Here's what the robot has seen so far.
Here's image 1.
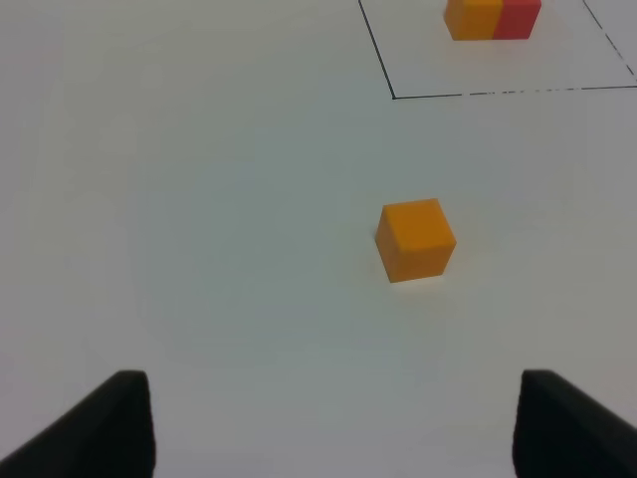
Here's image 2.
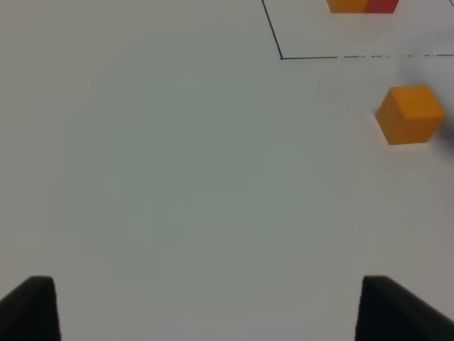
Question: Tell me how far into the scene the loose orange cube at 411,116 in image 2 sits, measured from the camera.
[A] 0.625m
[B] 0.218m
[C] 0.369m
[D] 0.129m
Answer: [C] 0.369m

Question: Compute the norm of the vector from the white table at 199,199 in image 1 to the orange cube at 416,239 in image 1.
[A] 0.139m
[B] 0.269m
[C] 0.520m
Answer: [A] 0.139m

